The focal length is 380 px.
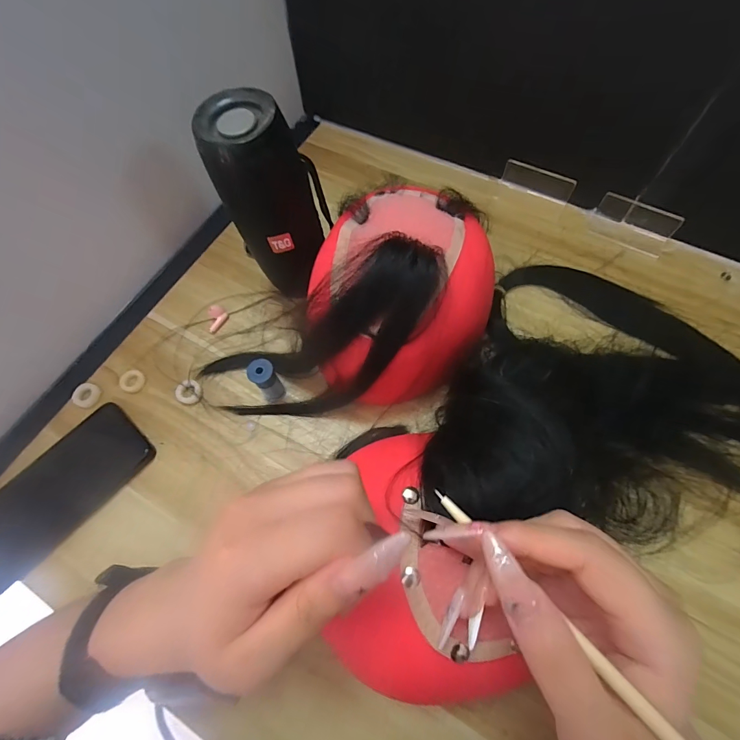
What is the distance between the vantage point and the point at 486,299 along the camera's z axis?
33.0cm

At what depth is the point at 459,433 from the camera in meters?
0.238

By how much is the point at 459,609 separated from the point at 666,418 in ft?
0.925

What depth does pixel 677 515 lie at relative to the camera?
304 millimetres

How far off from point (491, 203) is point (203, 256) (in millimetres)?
347

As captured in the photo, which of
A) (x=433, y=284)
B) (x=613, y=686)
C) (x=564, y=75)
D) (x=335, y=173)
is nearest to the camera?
(x=613, y=686)

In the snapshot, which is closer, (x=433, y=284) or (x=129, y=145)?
(x=433, y=284)

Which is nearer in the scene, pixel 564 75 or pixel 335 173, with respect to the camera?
pixel 335 173

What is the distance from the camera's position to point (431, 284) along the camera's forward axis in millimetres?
271

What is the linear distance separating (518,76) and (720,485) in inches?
23.36

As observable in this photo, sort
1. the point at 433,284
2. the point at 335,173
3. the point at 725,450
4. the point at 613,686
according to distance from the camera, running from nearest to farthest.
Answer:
1. the point at 613,686
2. the point at 433,284
3. the point at 725,450
4. the point at 335,173

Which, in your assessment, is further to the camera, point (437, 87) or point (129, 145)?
point (437, 87)

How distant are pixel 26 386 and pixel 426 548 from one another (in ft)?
1.269

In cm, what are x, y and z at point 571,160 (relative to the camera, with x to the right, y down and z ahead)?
(31.3, -32.5, 59.0)

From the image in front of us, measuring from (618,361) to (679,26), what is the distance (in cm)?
47.4

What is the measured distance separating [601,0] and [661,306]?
431mm

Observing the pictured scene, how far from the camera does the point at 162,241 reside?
1.399 ft

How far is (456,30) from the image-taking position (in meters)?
0.540

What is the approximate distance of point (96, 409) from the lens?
1.211 feet

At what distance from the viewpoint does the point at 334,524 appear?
0.144m

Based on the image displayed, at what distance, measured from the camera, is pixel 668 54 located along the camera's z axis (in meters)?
0.486

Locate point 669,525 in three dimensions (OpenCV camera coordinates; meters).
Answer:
(0.238, 0.124, 0.302)

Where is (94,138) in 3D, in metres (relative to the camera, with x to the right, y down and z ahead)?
(-0.219, -0.184, 0.303)
